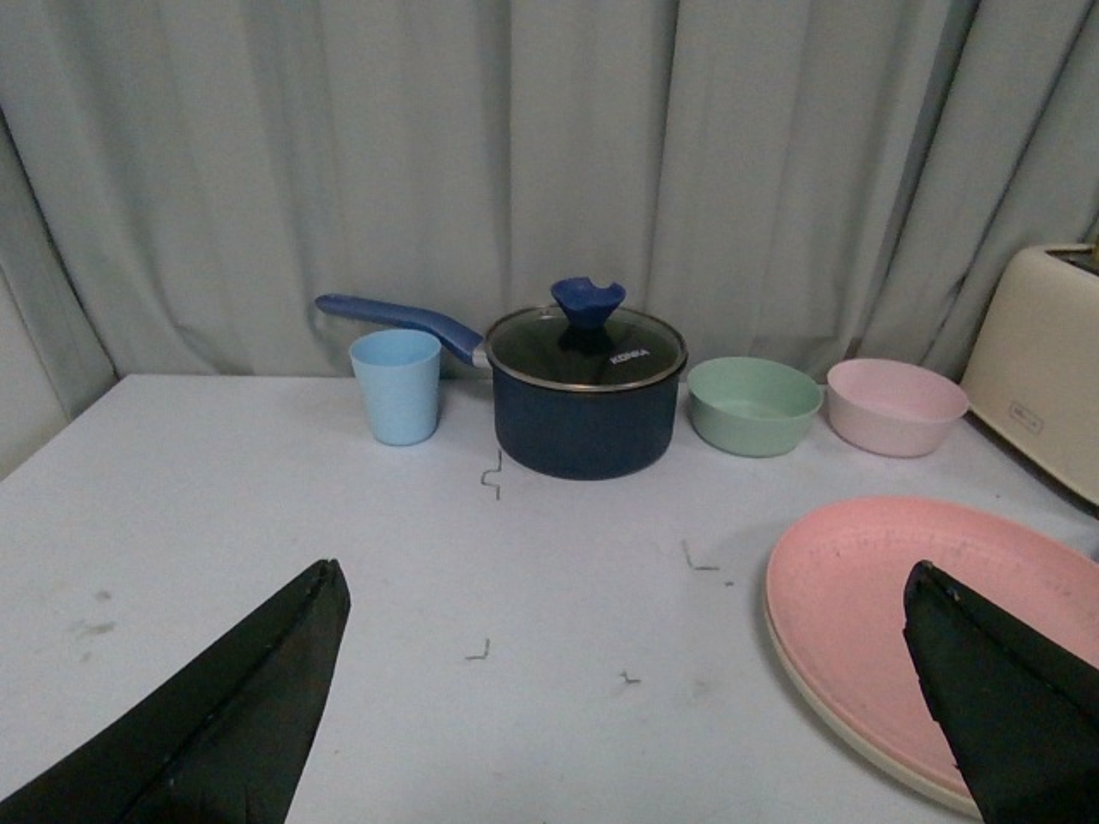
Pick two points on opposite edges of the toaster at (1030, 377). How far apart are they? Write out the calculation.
Real span ≈ 18.7 cm
Opposite edges: (1030, 248), (1030, 460)
Apparent span = 460 - 248 = 212 px
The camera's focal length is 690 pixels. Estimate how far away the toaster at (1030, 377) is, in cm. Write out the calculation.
Distance = focal length × real span / apparent span = 690 × 18.7 / 212 = 60.9 cm
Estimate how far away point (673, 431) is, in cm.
63.7
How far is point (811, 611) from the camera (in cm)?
42.3
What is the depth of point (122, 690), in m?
0.39
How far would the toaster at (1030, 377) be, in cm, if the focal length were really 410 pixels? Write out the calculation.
Distance = focal length × real span / apparent span = 410 × 18.7 / 212 = 36.2 cm
